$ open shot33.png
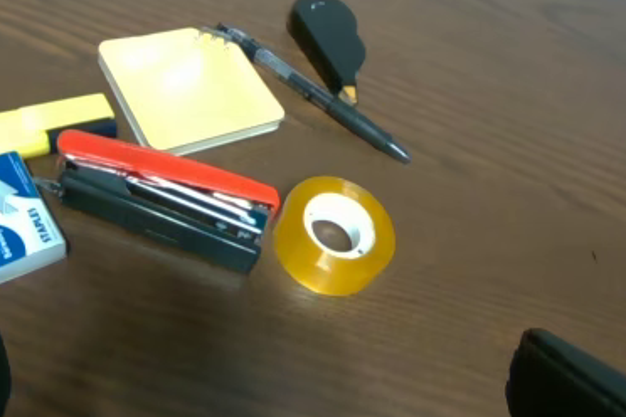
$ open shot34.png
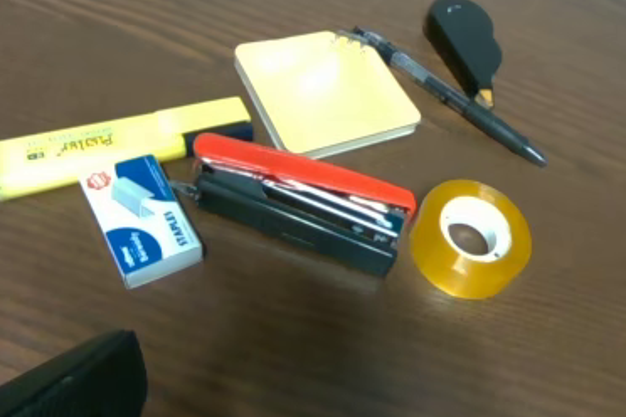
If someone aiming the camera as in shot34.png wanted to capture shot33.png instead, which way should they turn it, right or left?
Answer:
right
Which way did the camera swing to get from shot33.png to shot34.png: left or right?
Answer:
left
